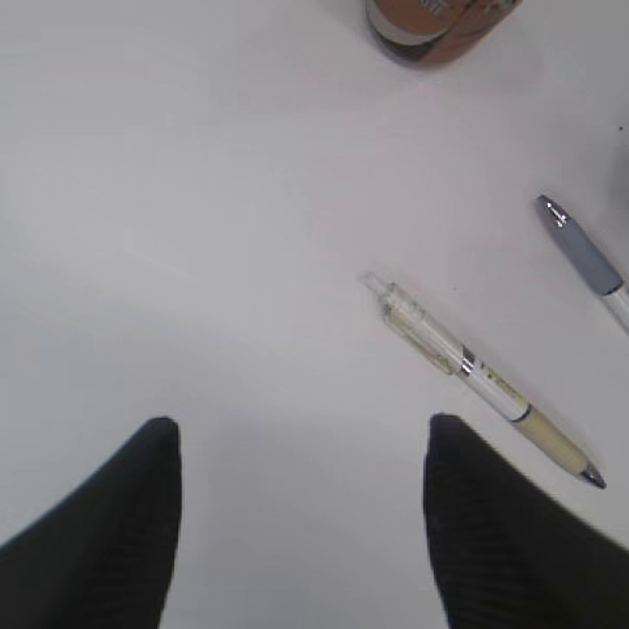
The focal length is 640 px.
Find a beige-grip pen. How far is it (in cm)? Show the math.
Location: (404, 315)
Edge pixels: (361, 277), (600, 488)
Span in pixels = √((600 − 361)² + (488 − 277)²) = 319 px
Physical span ≈ 15.0 cm
Depth = focal length × physical span / span in pixels = 640 × 15.0 / 319 = 30.1 cm
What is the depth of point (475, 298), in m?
0.305
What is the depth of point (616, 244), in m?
0.319
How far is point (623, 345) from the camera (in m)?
0.318
